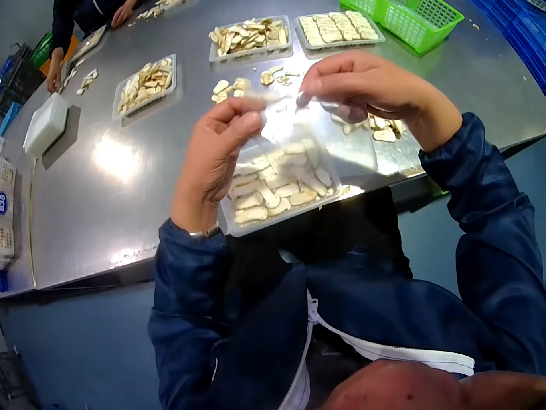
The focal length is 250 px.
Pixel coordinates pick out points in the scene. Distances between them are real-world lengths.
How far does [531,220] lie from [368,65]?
0.280 m

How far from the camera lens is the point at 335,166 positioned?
42.1 cm

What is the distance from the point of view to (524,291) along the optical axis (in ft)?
0.427

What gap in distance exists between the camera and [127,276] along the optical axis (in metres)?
1.002

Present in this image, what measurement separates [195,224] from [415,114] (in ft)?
0.914

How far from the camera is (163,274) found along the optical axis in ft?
0.956

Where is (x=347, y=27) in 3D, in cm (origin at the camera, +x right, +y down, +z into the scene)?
(16.7, -45.0, 48.2)

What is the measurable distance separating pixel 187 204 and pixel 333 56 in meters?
0.224

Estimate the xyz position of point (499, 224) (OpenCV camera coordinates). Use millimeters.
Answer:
(253, 25, 189)

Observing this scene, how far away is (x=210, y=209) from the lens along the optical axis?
293 mm

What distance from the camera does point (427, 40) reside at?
0.424 meters

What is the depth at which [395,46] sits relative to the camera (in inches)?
19.29

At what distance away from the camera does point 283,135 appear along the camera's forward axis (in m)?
0.462

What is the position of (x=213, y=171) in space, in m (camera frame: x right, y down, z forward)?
(-0.065, -0.035, 0.257)

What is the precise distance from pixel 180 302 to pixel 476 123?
42.6 cm

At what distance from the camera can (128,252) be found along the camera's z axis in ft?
1.573
